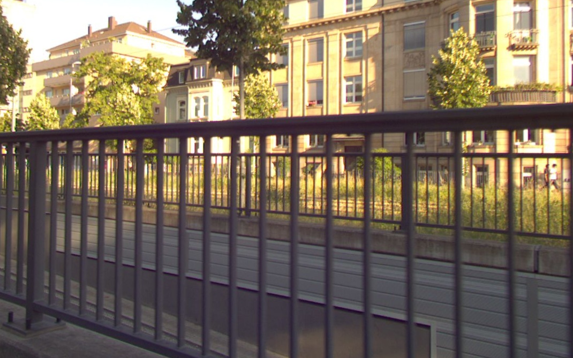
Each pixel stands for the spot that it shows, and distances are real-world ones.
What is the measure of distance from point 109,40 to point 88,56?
16.2ft

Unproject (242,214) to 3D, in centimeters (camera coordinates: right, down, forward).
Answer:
(-81, 63, 974)

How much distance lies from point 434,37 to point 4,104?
3403cm

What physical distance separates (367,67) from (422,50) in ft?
14.5

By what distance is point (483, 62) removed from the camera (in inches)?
845

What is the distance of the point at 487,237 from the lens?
7.61m

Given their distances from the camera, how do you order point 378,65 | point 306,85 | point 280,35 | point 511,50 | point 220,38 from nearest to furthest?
point 220,38, point 280,35, point 511,50, point 378,65, point 306,85

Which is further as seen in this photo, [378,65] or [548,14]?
[378,65]

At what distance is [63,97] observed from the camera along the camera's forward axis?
68038 millimetres

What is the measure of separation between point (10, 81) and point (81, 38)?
6403 cm

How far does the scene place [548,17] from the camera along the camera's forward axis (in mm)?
37892

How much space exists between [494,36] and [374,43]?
9.37 m

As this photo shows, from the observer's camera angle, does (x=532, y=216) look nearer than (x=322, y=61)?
Yes

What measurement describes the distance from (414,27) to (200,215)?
37.9 meters

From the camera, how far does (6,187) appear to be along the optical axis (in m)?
12.3

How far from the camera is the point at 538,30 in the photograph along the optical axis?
123ft

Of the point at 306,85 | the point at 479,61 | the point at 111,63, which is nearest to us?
the point at 479,61

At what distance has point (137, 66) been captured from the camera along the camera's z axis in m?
53.5

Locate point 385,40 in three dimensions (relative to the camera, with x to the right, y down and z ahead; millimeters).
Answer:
(7735, -10741, 43834)

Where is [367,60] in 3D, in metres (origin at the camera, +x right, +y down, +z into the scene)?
(6.46, -9.40, 44.72)

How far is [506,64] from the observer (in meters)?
37.7

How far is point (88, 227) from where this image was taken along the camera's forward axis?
10.1m

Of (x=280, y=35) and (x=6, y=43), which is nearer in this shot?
(x=280, y=35)
